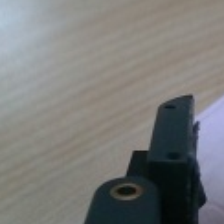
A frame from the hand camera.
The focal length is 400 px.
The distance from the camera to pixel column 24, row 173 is 5.8 in.
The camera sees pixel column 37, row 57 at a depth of 7.4 in.
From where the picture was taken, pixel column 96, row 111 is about 6.5 in away.
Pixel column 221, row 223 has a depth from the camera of 4.6 in.
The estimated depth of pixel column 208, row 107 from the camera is 6.6 in.
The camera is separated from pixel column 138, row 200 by 2.7 in.
